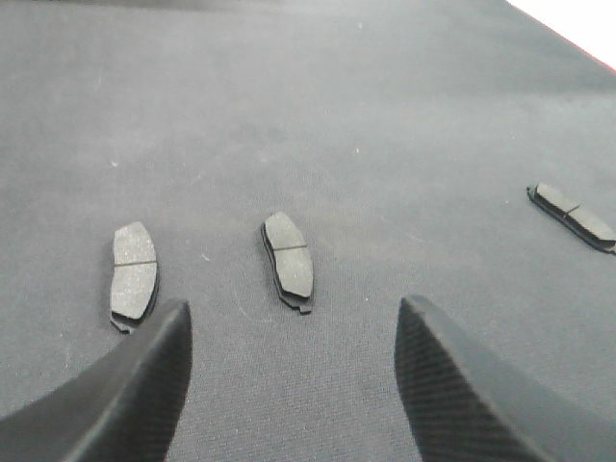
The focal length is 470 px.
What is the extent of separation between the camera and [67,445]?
2.69 inches

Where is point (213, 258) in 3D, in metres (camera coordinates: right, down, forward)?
(-0.073, 0.043, 0.418)

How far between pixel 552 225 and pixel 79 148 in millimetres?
516

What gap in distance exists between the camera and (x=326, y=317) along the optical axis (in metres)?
0.39

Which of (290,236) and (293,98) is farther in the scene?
(293,98)

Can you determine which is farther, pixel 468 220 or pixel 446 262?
pixel 468 220

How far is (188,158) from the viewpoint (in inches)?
20.35

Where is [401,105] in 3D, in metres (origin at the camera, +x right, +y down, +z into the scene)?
(0.152, -0.150, 0.681)

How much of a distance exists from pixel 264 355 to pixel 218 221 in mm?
145

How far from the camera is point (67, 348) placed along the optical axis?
13.30 inches

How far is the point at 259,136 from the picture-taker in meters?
0.57

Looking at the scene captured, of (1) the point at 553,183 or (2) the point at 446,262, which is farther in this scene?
(1) the point at 553,183

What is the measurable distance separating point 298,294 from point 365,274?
0.244 feet

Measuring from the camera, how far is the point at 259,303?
1.277ft

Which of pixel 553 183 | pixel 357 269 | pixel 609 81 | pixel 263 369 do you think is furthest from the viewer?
pixel 609 81

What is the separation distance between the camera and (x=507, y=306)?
42.6 centimetres

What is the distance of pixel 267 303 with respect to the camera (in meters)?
0.39

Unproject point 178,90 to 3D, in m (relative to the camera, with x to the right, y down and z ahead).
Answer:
(-0.153, -0.156, 0.622)

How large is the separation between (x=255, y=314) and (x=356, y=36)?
2.076 feet

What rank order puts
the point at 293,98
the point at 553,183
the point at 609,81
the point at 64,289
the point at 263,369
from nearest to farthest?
the point at 263,369, the point at 64,289, the point at 553,183, the point at 293,98, the point at 609,81

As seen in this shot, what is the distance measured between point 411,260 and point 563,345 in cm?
14.2

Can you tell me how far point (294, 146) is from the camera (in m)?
0.56

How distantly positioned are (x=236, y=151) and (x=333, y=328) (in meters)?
0.25
